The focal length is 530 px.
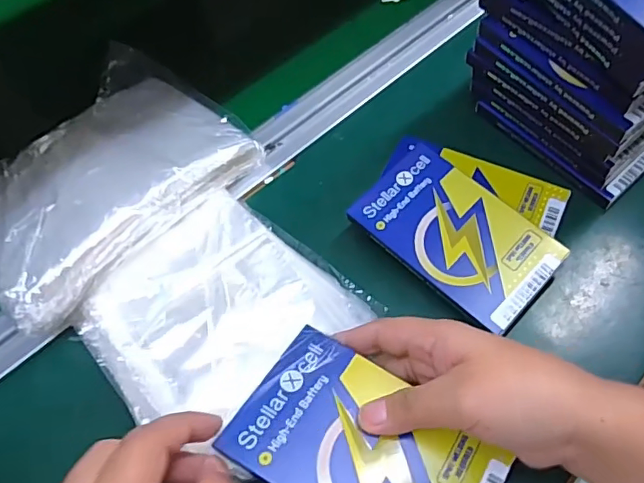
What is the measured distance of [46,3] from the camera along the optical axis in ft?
1.784

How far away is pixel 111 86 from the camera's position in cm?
44.9

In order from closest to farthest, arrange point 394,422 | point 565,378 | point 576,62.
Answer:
point 565,378 → point 394,422 → point 576,62

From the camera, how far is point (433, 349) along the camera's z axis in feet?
0.843

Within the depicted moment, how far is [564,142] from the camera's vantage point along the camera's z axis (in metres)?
0.361

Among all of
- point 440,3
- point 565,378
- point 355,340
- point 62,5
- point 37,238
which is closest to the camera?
point 565,378

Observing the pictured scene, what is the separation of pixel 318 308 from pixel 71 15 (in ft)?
1.297

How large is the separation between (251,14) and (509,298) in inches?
25.72

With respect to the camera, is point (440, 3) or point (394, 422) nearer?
point (394, 422)

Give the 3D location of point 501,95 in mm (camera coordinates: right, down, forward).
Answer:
(139, -112, 389)

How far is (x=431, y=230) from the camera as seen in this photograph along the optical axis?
34.6 cm

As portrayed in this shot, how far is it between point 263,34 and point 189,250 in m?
0.583

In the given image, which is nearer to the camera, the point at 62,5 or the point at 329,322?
the point at 329,322

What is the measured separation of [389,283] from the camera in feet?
1.195

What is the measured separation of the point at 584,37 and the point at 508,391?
224 millimetres

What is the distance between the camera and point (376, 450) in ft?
0.860

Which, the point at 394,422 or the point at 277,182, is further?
the point at 277,182

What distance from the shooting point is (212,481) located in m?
0.250

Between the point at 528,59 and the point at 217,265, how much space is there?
10.00 inches

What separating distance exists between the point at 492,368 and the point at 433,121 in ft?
0.830

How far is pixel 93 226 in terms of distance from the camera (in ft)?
1.194

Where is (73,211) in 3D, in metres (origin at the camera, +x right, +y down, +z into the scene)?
(-0.148, -0.017, 0.373)

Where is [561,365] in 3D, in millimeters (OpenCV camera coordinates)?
(116, 61, 234)
